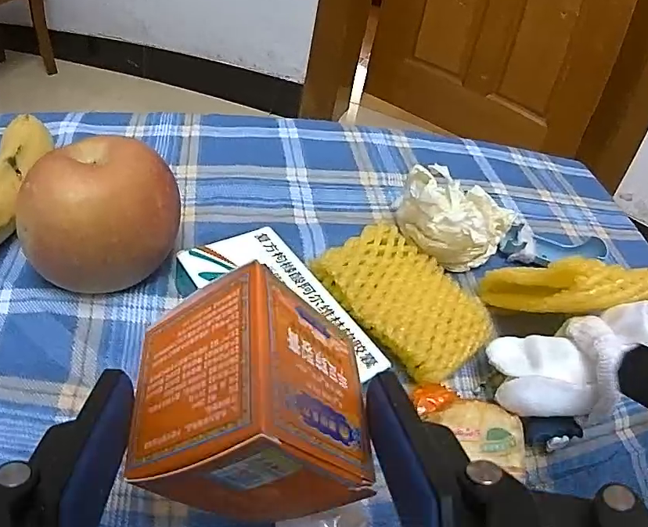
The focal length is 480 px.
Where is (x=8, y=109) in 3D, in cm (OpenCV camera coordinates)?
(-102.9, -51.7, 128.4)

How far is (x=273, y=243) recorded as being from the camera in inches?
8.64

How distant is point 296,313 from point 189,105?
148.9 cm

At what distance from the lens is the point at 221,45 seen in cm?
137.8

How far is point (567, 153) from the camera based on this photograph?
1428 mm

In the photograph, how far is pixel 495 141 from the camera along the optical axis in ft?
5.079

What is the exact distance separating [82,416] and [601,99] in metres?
1.593

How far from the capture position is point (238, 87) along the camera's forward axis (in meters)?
1.453

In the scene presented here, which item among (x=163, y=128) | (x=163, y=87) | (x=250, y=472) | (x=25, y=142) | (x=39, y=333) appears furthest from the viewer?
(x=163, y=87)

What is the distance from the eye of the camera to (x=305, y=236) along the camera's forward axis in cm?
25.5

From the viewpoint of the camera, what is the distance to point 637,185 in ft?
3.953

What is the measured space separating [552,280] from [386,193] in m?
0.133

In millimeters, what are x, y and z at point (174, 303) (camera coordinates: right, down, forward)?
(-66, 18, 204)

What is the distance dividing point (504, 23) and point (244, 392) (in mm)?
1573

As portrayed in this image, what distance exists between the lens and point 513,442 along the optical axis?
16.7cm

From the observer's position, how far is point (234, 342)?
10.1 centimetres

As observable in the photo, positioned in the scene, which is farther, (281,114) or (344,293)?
(281,114)

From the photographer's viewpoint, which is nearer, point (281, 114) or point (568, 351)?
point (568, 351)

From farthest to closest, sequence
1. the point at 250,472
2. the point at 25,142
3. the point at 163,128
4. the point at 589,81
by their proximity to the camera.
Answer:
1. the point at 589,81
2. the point at 163,128
3. the point at 25,142
4. the point at 250,472

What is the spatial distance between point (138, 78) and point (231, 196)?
1524 mm

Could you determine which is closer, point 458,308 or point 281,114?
point 458,308

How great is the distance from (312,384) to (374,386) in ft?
0.063

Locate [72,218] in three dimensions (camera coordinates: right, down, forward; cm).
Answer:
(-9.3, -1.7, 16.1)
